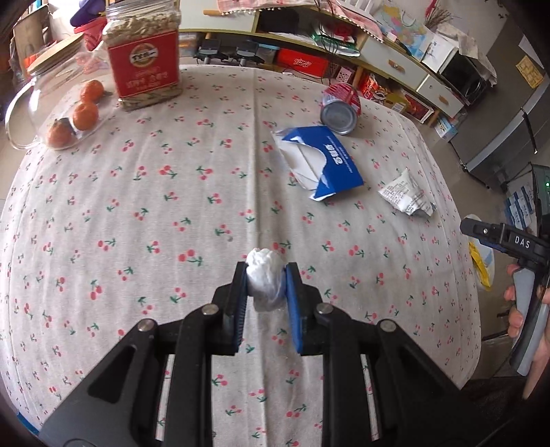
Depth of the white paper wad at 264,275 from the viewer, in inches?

4.3 in

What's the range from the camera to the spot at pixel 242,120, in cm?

23.2 cm

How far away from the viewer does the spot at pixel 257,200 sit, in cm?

19.1 cm

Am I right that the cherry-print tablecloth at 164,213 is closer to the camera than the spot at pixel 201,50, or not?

yes

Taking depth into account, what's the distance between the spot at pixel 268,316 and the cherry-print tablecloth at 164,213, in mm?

121 mm

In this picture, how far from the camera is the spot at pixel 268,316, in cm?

15.2 cm

